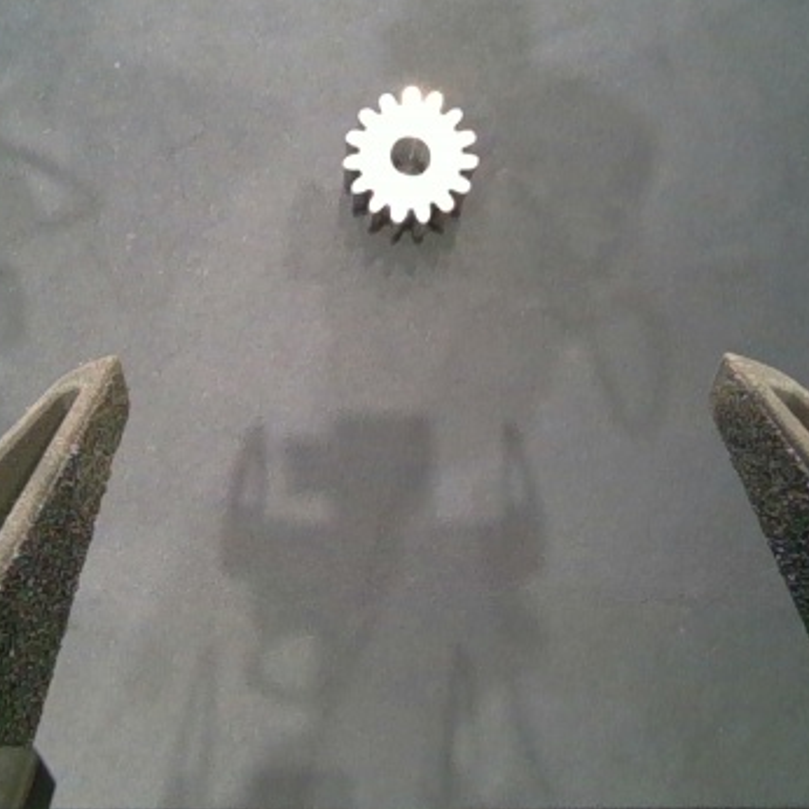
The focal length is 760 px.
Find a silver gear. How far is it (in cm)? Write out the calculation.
Position in the image: (410, 160)
Opposite edges: (364, 110), (455, 201)
Apparent size = √((455 - 364)² + (201 - 110)²) = 129 px
Real size ≈ 4.8 cm
Distance from the camera = focal length · real size / apparent size = 760 · 4.8 / 129 = 28.3 cm
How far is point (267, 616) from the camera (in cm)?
31.3
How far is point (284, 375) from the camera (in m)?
0.31
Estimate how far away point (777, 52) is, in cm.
31.2
